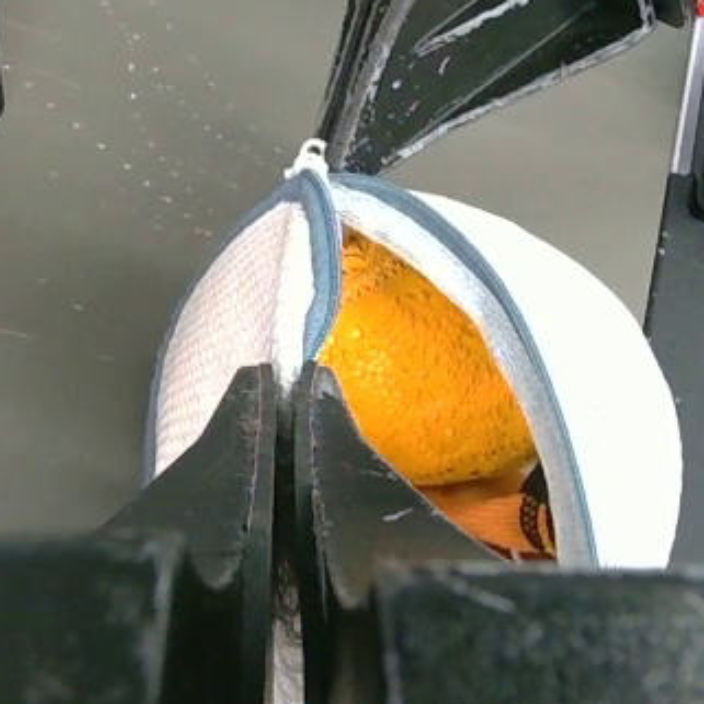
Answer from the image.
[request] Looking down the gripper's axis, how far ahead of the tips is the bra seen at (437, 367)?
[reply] 1.5 inches.
